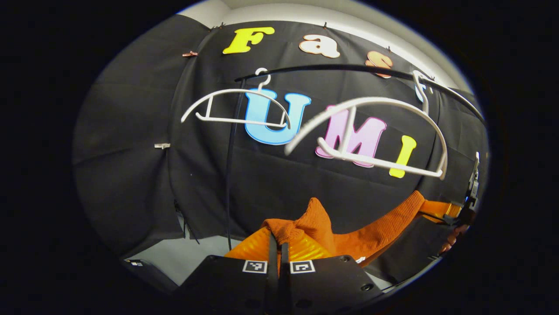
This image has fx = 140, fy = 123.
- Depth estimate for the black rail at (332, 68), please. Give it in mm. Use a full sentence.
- The black rail at (332, 68) appears at a camera distance of 207 mm.
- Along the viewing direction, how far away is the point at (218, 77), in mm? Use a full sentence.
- In camera coordinates, the point at (218, 77) has a depth of 626 mm.
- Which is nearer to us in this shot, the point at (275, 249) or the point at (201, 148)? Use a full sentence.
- Checking the point at (275, 249) against the point at (201, 148), the one with less depth is the point at (275, 249).
